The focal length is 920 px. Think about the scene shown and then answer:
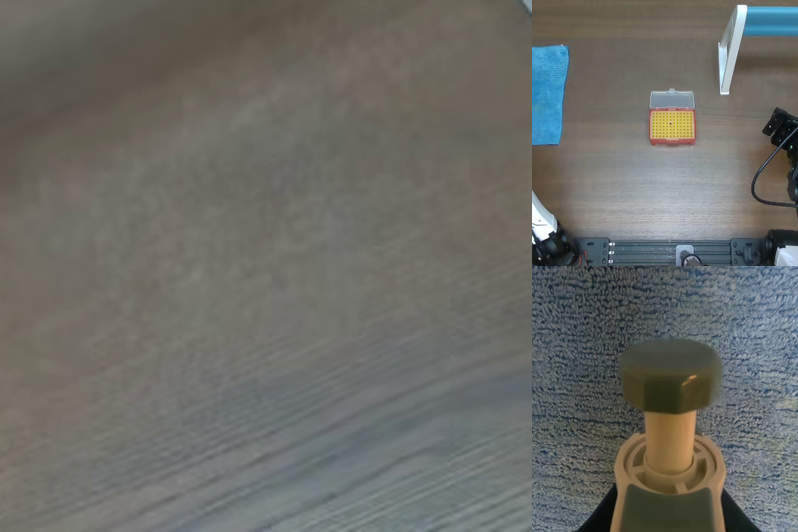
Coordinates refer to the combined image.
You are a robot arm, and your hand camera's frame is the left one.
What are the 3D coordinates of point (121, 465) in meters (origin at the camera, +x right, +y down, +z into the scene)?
(-0.044, 0.062, 0.279)

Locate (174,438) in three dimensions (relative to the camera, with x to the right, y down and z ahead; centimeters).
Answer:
(-2.8, 5.3, 28.0)

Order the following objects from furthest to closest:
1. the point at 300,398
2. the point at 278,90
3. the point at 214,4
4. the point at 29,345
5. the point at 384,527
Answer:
the point at 214,4 → the point at 278,90 → the point at 29,345 → the point at 300,398 → the point at 384,527

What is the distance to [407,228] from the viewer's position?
0.30 m

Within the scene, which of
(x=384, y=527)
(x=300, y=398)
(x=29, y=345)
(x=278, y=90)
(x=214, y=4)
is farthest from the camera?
(x=214, y=4)

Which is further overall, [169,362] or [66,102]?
[66,102]

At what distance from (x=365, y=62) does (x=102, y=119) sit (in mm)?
98

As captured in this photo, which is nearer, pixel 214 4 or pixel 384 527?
pixel 384 527

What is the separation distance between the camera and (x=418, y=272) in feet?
0.94

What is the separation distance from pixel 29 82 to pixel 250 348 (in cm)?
14.8

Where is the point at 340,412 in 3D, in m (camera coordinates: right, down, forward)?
(0.022, 0.044, 0.273)

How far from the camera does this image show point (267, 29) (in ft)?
1.13

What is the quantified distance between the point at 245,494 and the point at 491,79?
0.16 m

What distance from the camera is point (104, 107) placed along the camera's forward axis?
1.133 ft

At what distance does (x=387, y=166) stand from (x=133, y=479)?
0.430 feet

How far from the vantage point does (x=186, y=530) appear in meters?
0.27

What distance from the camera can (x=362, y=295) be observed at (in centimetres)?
28.9

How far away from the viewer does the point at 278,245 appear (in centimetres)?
30.3

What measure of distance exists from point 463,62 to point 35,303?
16.9cm

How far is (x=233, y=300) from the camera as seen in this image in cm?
29.7

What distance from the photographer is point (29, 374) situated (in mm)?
300

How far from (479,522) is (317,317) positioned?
0.08 metres
